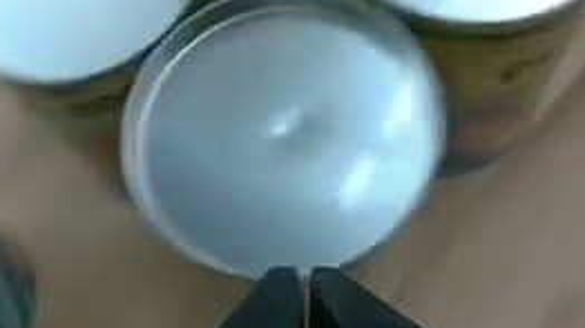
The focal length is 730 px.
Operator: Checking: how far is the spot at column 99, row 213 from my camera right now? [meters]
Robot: 0.321 m
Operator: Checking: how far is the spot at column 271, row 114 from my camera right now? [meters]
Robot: 0.182 m
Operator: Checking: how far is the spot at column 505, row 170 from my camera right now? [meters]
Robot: 0.312 m
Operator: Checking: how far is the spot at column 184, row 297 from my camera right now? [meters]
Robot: 0.305 m
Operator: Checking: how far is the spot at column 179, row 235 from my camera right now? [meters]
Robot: 0.171 m
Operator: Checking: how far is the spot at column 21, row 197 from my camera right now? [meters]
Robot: 0.327 m
